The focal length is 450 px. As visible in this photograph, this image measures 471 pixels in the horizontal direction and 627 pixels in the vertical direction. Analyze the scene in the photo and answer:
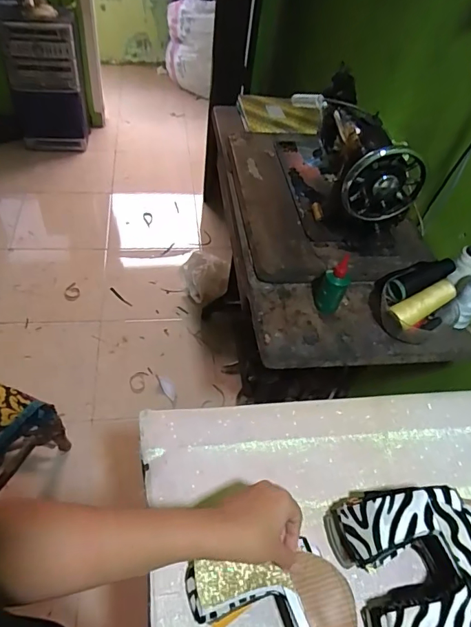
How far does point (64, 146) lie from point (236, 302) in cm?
139.9

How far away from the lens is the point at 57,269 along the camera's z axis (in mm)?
1820

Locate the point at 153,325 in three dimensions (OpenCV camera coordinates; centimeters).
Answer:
(-31.2, 4.5, 168.8)

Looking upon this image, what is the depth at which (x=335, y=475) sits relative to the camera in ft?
1.984

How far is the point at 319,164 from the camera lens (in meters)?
1.062

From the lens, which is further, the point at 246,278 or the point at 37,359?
the point at 37,359

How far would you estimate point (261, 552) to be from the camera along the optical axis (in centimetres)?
41.8

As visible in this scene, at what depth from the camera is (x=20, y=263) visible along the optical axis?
5.958 feet

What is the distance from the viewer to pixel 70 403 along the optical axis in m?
1.429

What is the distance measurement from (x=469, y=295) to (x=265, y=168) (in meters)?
0.518

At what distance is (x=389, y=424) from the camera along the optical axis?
647mm

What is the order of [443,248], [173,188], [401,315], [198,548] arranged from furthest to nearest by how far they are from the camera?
[173,188] > [443,248] > [401,315] > [198,548]

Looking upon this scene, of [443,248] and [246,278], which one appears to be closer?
[246,278]

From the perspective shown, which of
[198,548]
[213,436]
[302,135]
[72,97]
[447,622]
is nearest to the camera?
[198,548]

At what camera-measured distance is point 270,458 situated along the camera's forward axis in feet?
1.982

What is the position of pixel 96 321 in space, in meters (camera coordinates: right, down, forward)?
(-0.518, 0.029, 1.657)

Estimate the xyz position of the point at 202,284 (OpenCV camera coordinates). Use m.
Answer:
(-0.128, -0.109, 1.703)

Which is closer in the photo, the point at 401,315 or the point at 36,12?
the point at 401,315

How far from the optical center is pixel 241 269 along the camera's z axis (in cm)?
87.9

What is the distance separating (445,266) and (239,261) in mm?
367

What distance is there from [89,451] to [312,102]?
1.133 meters

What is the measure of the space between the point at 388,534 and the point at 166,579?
0.809ft

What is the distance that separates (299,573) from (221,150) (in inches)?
36.22
